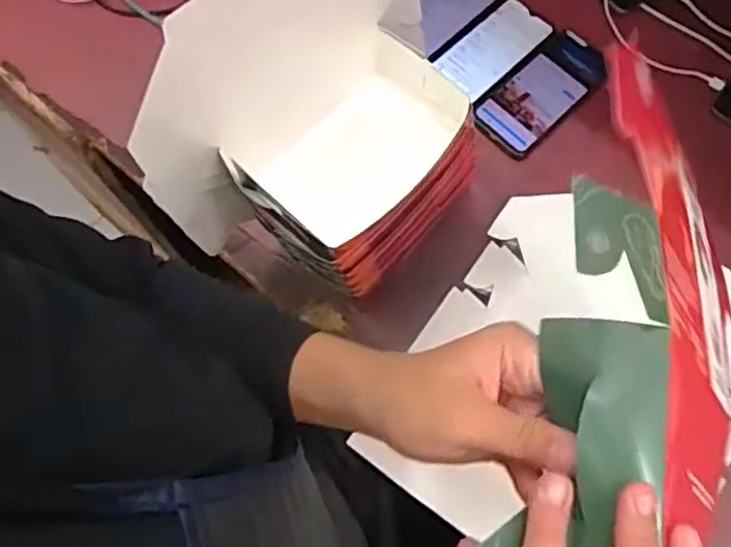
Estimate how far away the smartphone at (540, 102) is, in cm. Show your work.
Opposite edges: (490, 140), (589, 45)
Real size across the view ≈ 15.5 cm
Size in pixels = √((589 - 490)² + (140 - 45)²) = 137 px
Focal length ≈ 670 px
Distance from the camera = focal length · real size / size in pixels = 670 · 15.5 / 137 = 75.8 cm
